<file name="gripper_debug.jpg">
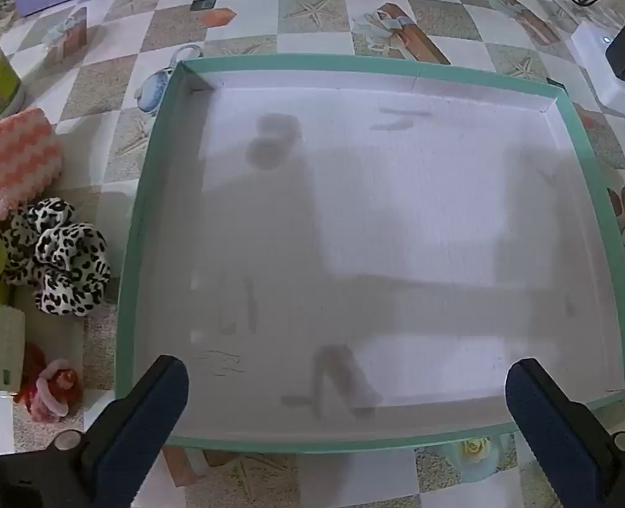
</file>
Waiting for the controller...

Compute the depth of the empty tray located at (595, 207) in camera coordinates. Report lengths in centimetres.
20.8 cm
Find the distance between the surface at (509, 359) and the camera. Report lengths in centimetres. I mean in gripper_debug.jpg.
18.9 cm
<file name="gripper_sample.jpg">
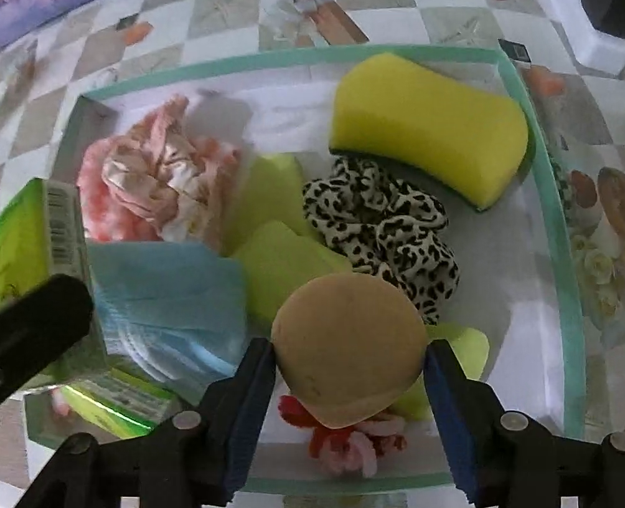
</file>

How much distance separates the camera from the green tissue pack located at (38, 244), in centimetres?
9.1 cm
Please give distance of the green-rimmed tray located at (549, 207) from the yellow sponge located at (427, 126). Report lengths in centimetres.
7.5 cm
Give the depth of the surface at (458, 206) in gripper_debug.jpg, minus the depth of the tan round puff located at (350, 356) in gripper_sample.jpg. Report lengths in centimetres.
11.0 cm
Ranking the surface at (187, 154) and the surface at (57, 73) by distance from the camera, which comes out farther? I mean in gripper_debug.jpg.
the surface at (57, 73)
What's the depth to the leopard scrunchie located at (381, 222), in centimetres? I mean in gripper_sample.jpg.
16.5 cm
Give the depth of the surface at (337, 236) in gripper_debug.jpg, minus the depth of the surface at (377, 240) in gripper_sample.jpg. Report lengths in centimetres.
4.7 cm
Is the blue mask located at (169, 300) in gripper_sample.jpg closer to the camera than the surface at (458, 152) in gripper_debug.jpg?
yes
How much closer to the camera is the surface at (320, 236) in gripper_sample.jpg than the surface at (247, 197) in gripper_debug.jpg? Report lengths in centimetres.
3.7 cm
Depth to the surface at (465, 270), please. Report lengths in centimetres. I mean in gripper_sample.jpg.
18.2 cm
